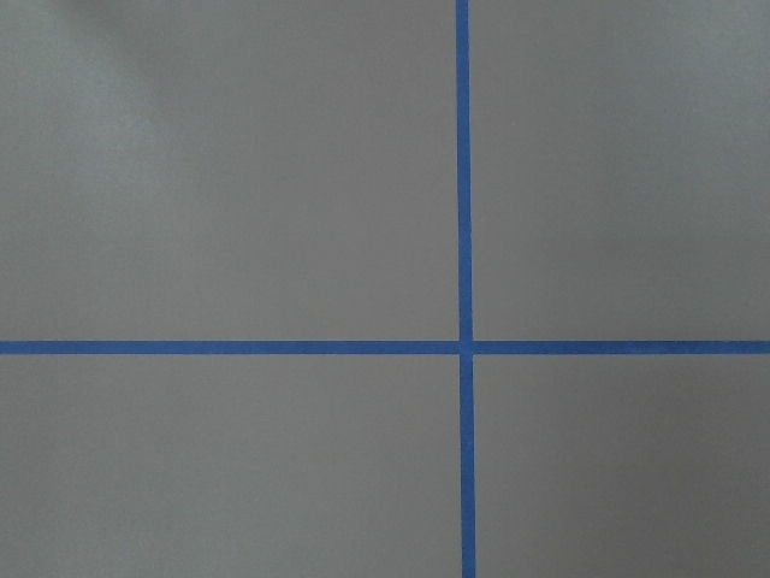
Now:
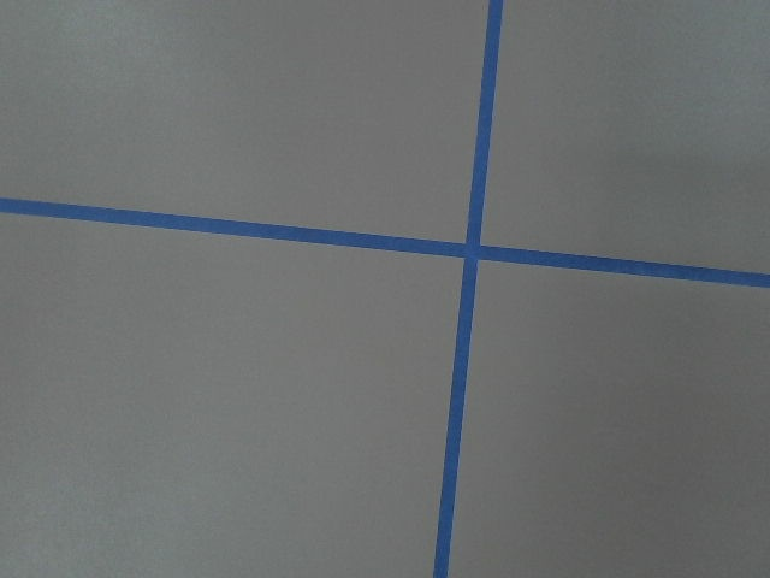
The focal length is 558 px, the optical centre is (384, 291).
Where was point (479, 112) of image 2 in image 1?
[458, 217]
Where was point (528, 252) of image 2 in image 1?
[520, 342]
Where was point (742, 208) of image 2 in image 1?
[722, 280]
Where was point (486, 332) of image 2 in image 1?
[489, 425]
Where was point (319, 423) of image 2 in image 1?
[335, 531]
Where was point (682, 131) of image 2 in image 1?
[653, 214]
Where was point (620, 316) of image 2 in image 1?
[618, 396]
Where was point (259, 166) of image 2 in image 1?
[258, 288]
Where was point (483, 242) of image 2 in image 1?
[475, 338]
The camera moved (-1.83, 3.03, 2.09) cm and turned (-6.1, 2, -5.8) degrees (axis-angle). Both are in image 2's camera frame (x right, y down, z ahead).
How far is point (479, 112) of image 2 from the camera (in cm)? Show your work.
Same point in image 1: (458, 217)
Lens distortion: small
Corrected for the turn = (458, 217) rotated by (6.1, -2, 5.8) degrees = (450, 163)
Parallax in y = 163 - 112 = 51 px
Pixels from centre = 163 - 291 = -128 px
Depth = (focal length * move down - pixels from centre * move ahead) / parallax = (558 * 3.03 - (-128) * 2.09) / 51 = (1690.74 - (-267.52)) / 51 = 1958.26 / 51 = 38.4 cm
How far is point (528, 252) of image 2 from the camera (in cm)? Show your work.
Same point in image 1: (520, 342)
Lens distortion: small
Corrected for the turn = (520, 342) rotated by (6.1, -2, 5.8) degrees = (496, 295)
Parallax in y = 295 - 252 = 43 px
Pixels from centre = 295 - 291 = 4 px
Depth = (focal length * move down - pixels from centre * move ahead) / parallax = (558 * 3.03 - 4 * 2.09) / 43 = (1690.74 - 8.36) / 43 = 1682.38 / 43 = 39.1 cm
